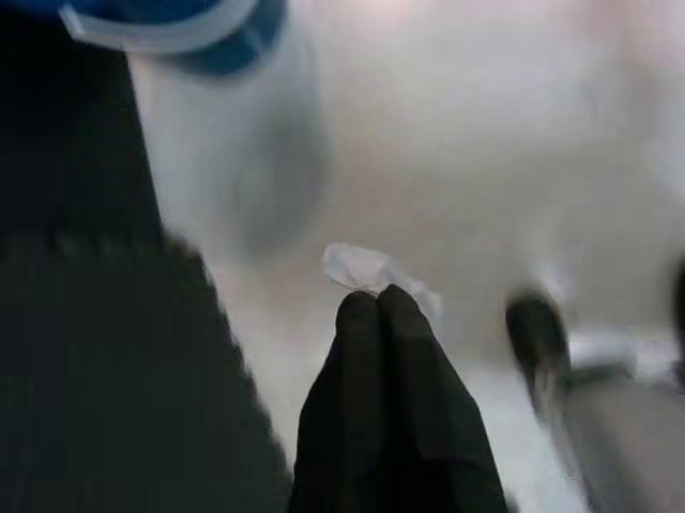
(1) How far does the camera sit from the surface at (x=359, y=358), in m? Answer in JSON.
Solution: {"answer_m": 0.073}
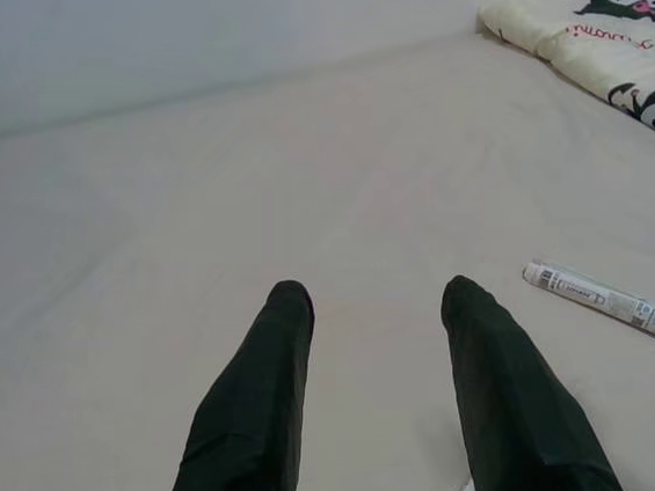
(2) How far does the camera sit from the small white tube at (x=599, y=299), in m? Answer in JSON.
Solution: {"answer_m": 0.439}
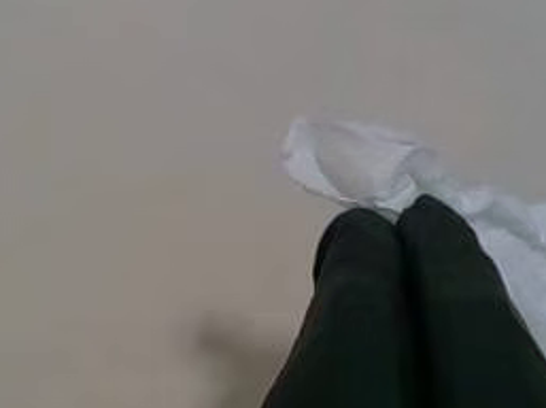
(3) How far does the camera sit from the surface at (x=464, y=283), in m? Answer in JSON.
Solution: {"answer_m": 0.078}
